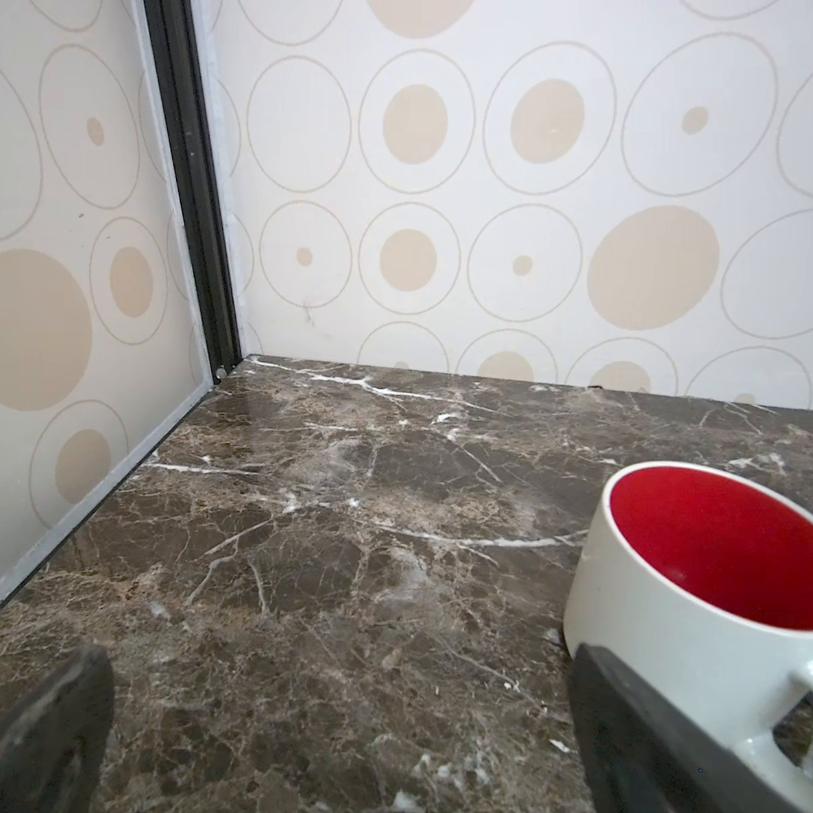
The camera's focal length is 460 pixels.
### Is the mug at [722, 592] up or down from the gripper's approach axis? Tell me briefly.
It's down.

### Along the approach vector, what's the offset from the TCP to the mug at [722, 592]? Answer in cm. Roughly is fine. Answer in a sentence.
Projected onto the approach axis, the distance from the fingertips to the mug at [722, 592] comes to 9 cm.

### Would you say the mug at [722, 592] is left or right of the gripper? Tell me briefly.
The mug at [722, 592] is positioned to the gripper's right.

